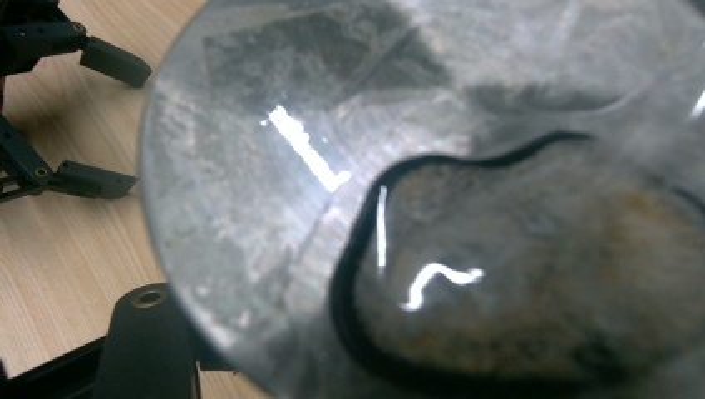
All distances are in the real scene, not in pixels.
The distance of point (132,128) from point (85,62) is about five centimetres.
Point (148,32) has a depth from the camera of thirty-one centimetres.
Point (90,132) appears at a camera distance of twenty-six centimetres.
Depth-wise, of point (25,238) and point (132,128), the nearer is point (25,238).
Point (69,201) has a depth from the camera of twenty-three centimetres.
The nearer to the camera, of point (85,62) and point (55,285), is point (55,285).
